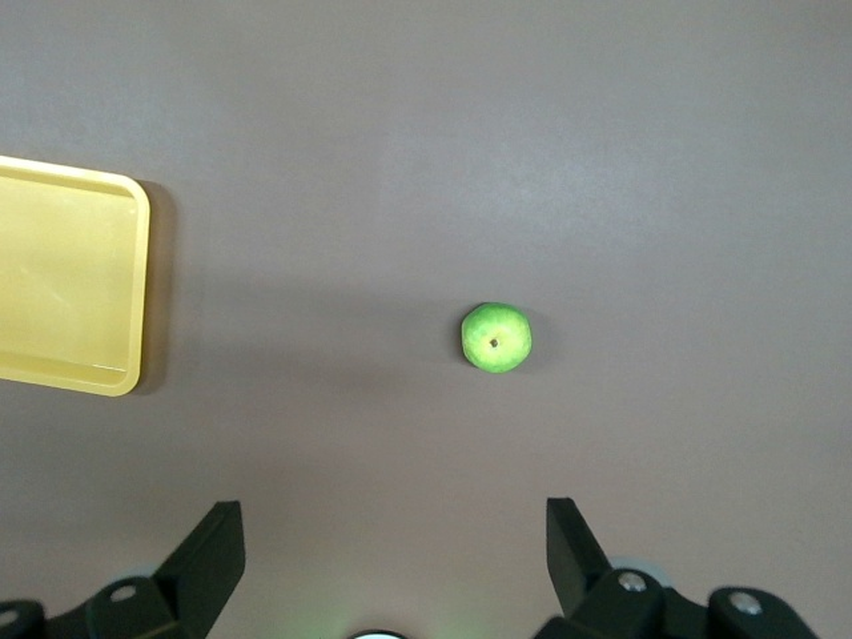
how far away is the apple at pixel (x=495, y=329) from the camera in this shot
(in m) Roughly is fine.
Depth: 0.55 meters.
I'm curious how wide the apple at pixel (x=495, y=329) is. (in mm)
Best guess: 73 millimeters.
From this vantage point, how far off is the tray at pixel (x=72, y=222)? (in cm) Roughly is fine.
I'd estimate 62 centimeters.
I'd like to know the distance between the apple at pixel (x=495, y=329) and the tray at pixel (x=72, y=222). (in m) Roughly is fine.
About 0.52 meters, straight-line.
